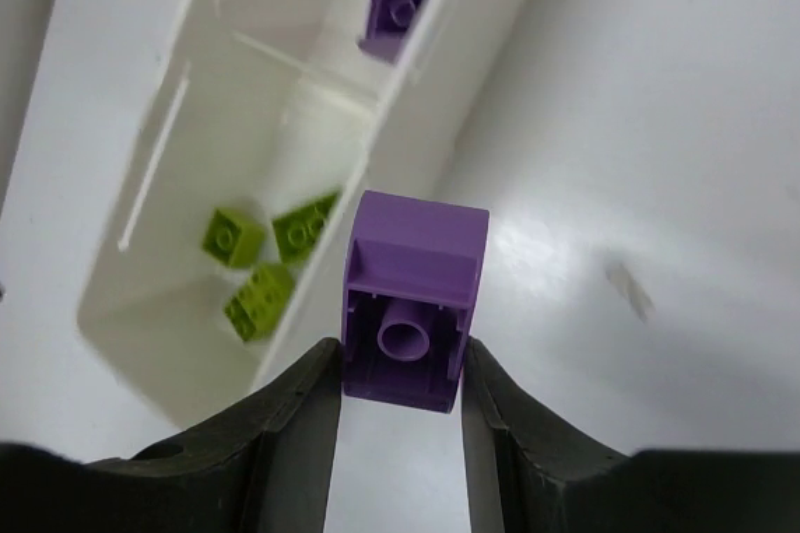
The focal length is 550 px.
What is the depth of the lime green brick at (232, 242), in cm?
38.0
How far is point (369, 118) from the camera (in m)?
0.340
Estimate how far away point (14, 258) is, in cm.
50.8
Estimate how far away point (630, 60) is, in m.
0.278
